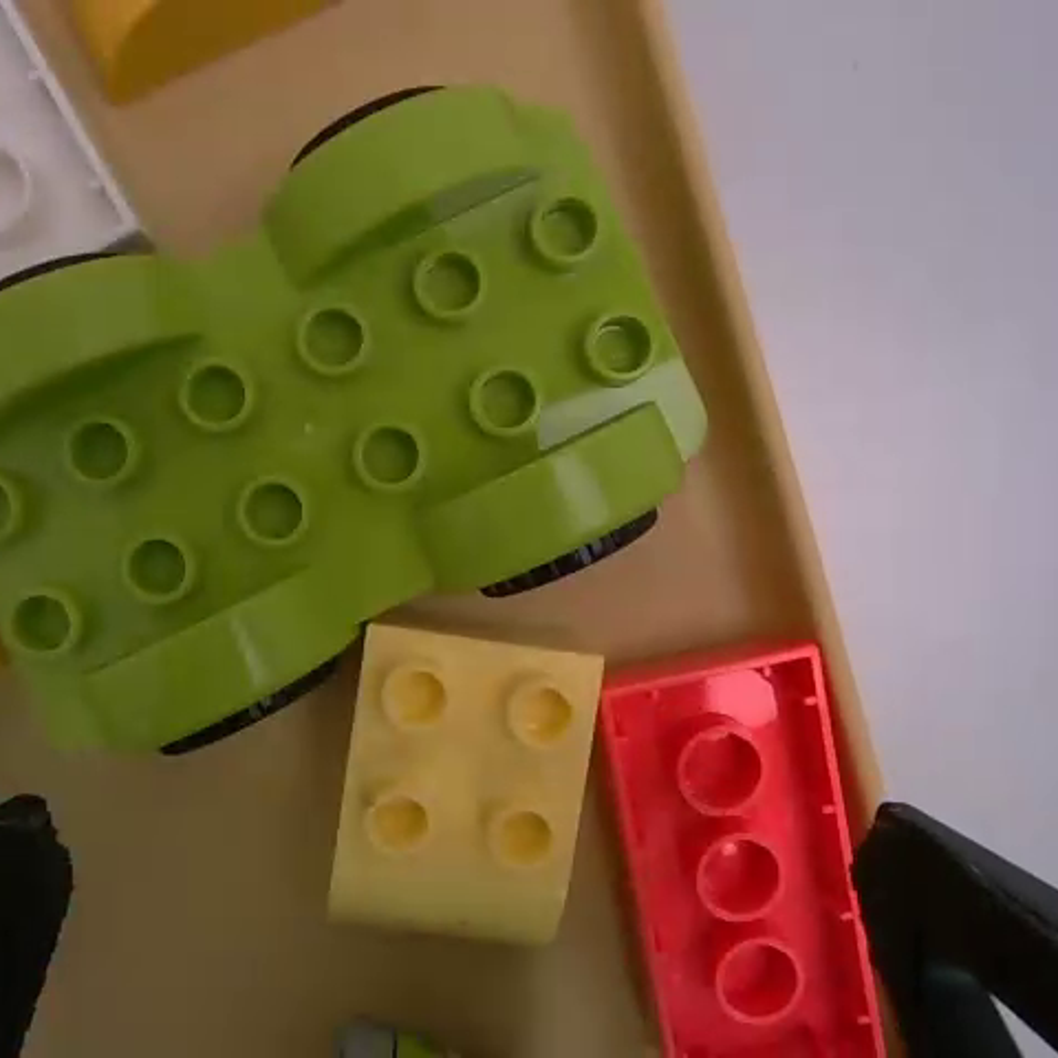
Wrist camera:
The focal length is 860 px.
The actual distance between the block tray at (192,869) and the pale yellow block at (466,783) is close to 5.0 cm.
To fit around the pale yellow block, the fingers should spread 3.2 cm.
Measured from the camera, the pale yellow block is 11.4 cm away.
